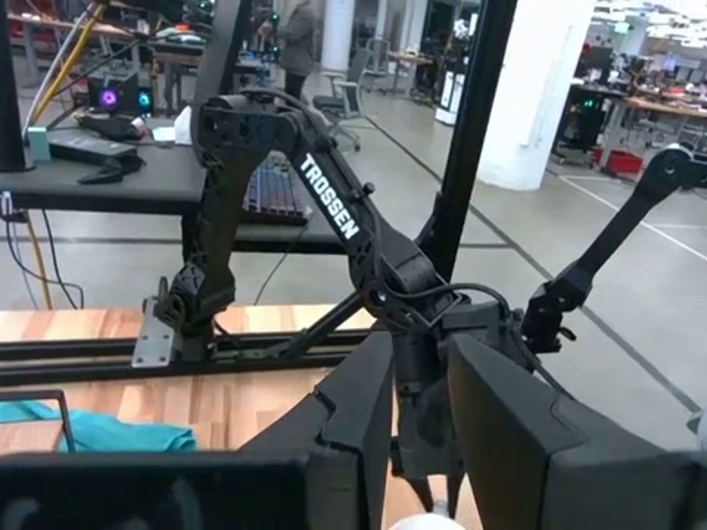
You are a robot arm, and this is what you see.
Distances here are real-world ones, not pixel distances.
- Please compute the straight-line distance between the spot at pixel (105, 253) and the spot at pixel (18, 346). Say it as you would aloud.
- Two hundred ten centimetres
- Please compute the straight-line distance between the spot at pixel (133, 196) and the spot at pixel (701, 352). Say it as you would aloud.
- Two hundred eighty-one centimetres
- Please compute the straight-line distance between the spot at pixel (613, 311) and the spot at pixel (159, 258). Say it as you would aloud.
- Two hundred fifty-nine centimetres
